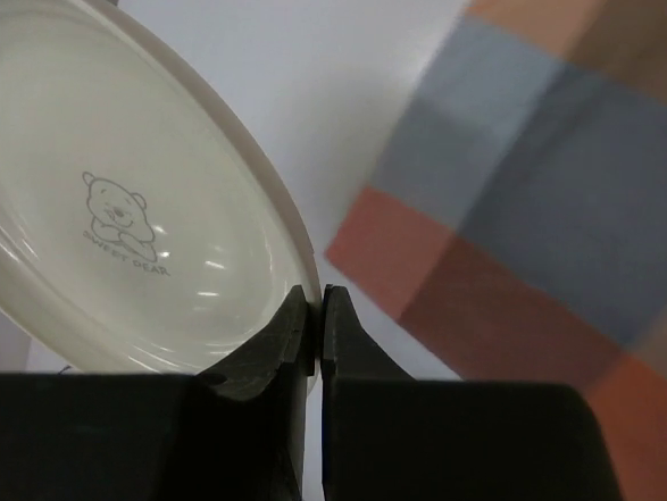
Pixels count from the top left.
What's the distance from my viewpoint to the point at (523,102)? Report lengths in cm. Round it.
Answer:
21 cm.
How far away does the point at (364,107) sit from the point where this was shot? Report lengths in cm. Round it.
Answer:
27 cm.
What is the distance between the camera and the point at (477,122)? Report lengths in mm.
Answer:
222 mm.
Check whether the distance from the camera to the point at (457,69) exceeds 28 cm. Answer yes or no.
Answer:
No.
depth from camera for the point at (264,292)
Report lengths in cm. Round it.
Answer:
16 cm.
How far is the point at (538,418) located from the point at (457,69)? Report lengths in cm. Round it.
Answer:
22 cm.
